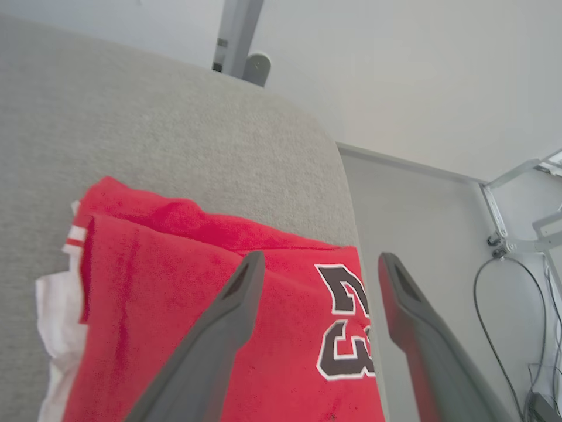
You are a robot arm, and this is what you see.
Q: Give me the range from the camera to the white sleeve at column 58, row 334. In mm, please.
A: 158 mm.
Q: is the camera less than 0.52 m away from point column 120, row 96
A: Yes.
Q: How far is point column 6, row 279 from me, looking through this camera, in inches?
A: 6.6 in.
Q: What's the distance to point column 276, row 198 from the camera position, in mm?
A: 266 mm.
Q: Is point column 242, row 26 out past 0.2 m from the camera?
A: Yes.
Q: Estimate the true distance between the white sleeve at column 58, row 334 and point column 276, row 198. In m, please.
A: 0.170 m.
